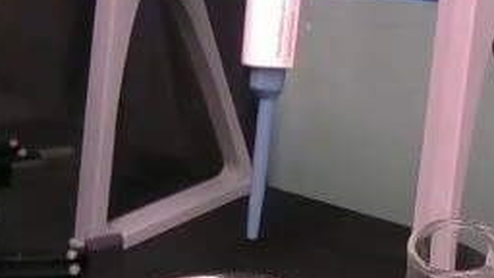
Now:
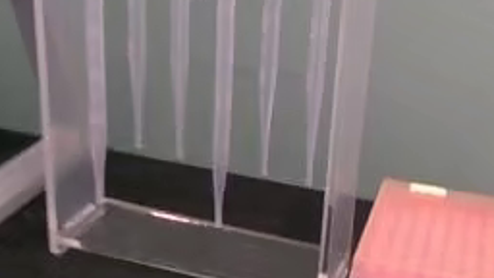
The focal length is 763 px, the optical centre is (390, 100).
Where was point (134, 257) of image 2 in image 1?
out of view
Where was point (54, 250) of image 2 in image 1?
out of view
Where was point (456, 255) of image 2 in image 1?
out of view
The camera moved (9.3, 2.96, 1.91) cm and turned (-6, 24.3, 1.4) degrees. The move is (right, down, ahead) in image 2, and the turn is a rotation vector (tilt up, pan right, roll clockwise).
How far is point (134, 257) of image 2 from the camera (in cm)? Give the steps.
Same point in image 1: out of view, so can't triangulate
Depth ≈ 40.7 cm
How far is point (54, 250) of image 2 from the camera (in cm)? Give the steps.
Same point in image 1: out of view, so can't triangulate
Depth ≈ 40.6 cm
